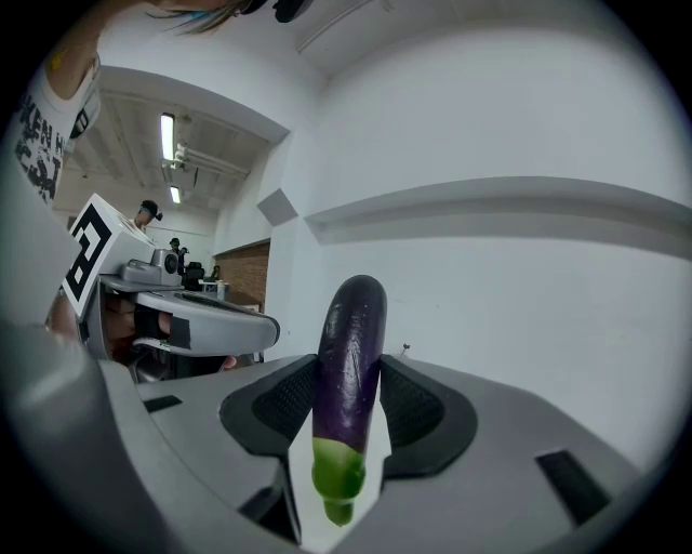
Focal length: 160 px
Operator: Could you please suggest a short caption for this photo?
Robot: Gripper holding an eggplant in a white-walled room
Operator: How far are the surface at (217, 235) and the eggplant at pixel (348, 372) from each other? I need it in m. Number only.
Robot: 5.93
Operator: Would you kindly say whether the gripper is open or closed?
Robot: The gripper is closed around an eggplant.
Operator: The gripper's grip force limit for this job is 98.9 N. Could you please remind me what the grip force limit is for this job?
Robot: It is 98.9 N.
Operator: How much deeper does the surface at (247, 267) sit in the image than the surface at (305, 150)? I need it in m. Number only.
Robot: 1.32
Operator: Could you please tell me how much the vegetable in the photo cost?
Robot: I'm sorry, but the photo can't show what it cost.
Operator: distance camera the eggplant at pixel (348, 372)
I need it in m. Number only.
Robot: 0.09
